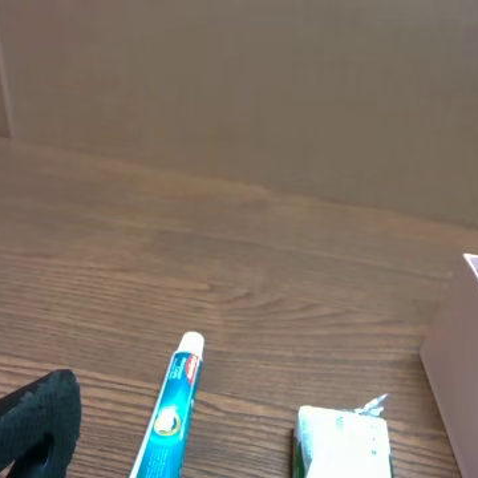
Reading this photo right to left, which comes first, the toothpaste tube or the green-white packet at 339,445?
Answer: The green-white packet
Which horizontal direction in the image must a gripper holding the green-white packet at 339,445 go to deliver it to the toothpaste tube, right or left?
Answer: Left
